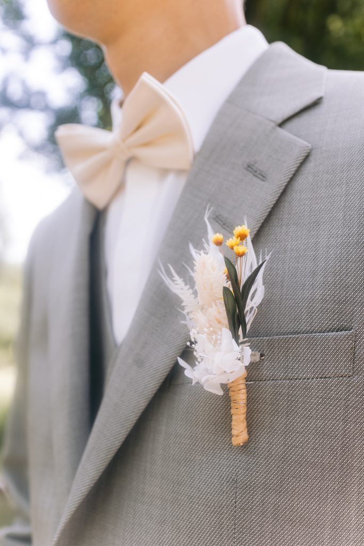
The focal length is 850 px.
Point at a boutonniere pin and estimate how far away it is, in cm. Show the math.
Location: (223, 315)
Opposite edges: (208, 209), (234, 445)
Size in the image = √((234 - 208)² + (445 - 209)²) = 237 px
True size ≈ 12.1 cm
Depth = focal length · true size / size in the image = 850 · 12.1 / 237 = 43.4 cm
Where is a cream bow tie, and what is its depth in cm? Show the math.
Location: (127, 141)
Opposite edges: (71, 171), (181, 110)
Size in the image = √((181 - 71)² + (171 - 110)²) = 126 px
True size ≈ 8.4 cm
Depth = focal length · true size / size in the image = 850 · 8.4 / 126 = 56.7 cm
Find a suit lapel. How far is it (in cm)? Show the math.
Location: (233, 192)
Opposite edges: (58, 536), (294, 54)
Size in the image = √((294 - 58)² + (536 - 54)²) = 537 px
True size ≈ 30.9 cm
Depth = focal length · true size / size in the image = 850 · 30.9 / 537 = 48.9 cm
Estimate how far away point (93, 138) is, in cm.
60.6
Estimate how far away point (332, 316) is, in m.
0.442
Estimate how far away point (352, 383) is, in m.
0.433
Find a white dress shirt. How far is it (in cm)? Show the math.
Location: (166, 186)
Opposite edges: (115, 339), (247, 25)
Size in the image = √((247 - 115)² + (339 - 25)²) = 341 px
True size ≈ 21.9 cm
Depth = focal length · true size / size in the image = 850 · 21.9 / 341 = 54.6 cm
